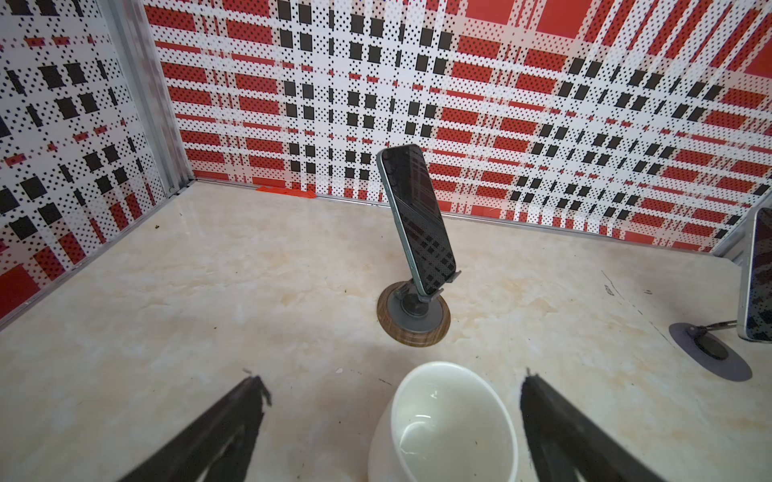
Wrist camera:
fingertips to the phone at x=400, y=161 under 10 centimetres? (Y/N)
N

What would it take, sideways and vertically, for the arm to point at the white ceramic cup at x=443, y=436 in centimeters? Reply in plain English.
The horizontal and vertical correction to target the white ceramic cup at x=443, y=436 is 4.6 centimetres right and 15.6 centimetres down.

After going 4 centimetres forward, am I still short of the white ceramic cup at x=443, y=436? (Y/N)
Y

